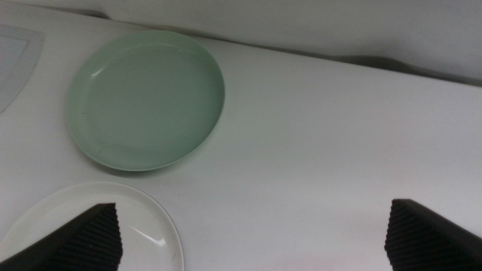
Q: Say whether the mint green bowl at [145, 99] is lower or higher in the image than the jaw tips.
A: higher
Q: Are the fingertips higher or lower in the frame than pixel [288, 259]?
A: higher
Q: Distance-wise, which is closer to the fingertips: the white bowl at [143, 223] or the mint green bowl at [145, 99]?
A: the white bowl
